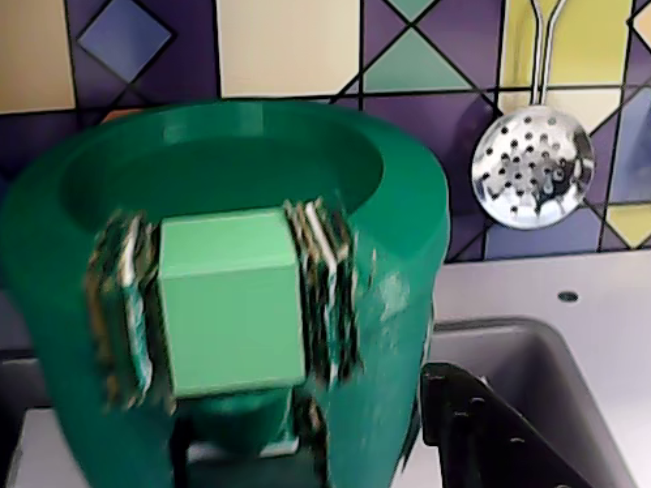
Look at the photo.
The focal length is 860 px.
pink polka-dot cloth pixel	not found
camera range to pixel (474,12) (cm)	30.7
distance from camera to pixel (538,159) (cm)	32.6
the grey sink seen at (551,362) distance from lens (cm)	31.4
